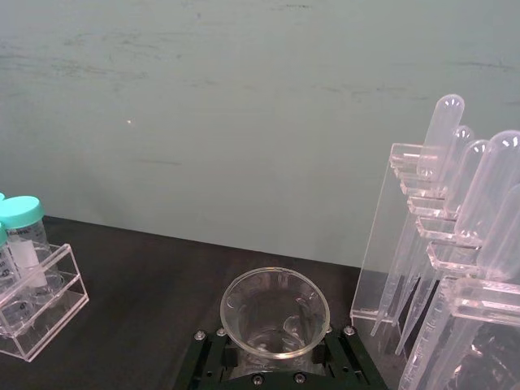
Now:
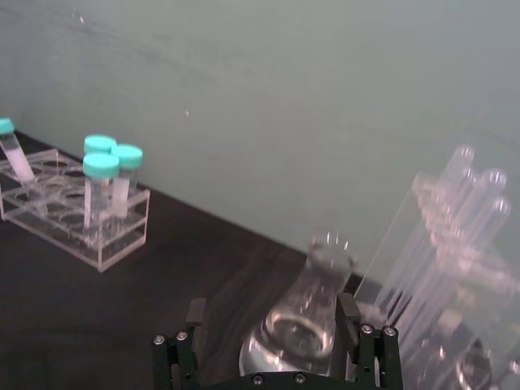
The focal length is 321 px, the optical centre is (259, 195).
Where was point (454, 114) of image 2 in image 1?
[426, 46]
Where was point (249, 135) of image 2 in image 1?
[204, 129]
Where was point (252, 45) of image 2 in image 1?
[176, 26]
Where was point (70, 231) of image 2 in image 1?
out of view
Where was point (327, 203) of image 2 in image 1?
[308, 183]
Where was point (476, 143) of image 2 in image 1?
[459, 74]
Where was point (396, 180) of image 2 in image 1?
[377, 140]
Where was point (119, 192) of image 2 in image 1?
[24, 259]
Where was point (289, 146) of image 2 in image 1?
[250, 131]
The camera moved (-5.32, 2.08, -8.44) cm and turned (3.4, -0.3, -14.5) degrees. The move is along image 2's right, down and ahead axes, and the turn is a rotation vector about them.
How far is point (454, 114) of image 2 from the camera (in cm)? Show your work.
Match in image 1: (426, 46)
Lens distortion: small
Without the rotation = (426, 46) rotated by (-3.4, 0.3, 14.5) degrees = (454, 113)
Shift in y = 113 - 114 = -1 px, too small to triangulate
Depth by eye ~ 56.8 cm
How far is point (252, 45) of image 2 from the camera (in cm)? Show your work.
Match in image 1: (176, 26)
Lens distortion: small
Without the rotation = (176, 26) rotated by (-3.4, 0.3, 14.5) degrees = (221, 35)
Shift in x = 221 - 252 = -31 px
Pixels from centre = 221 - 259 = -38 px
Depth = (focal length * move right - pixels from centre * move ahead) / shift = (321 * (-5.32) - (-38) * (-8.44)) / (-31) = (-1707.72 - 320.72) / (-31) = -2028.44 / (-31) = 65.4 cm
